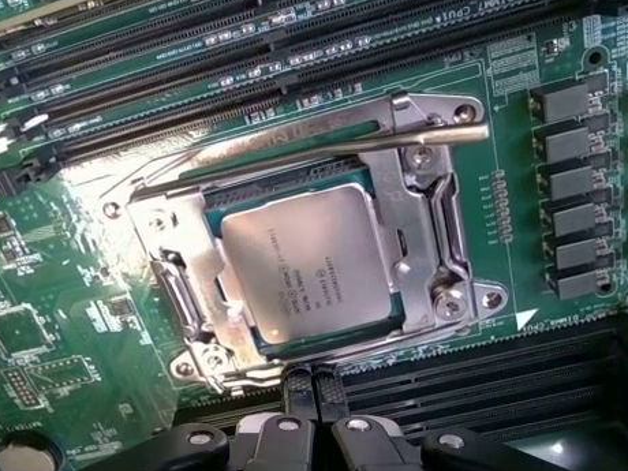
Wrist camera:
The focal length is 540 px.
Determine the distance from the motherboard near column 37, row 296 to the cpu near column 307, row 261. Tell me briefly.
About 8.2 centimetres apart.
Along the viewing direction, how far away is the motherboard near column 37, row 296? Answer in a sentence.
That's 15.4 centimetres.
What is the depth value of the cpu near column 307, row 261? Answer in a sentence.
The camera is 14.3 centimetres from the cpu near column 307, row 261.
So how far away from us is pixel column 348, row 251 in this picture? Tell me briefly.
Roughly 14.3 centimetres.
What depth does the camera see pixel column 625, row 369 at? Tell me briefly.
Close to 16.3 centimetres.
